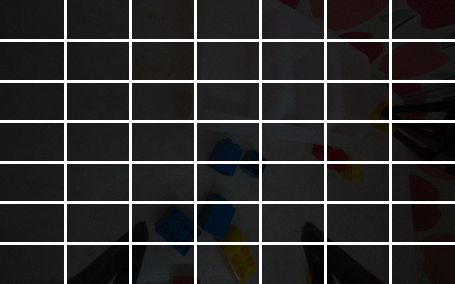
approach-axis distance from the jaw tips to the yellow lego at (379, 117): 0.15 m
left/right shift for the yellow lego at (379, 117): Right by 0.21 m
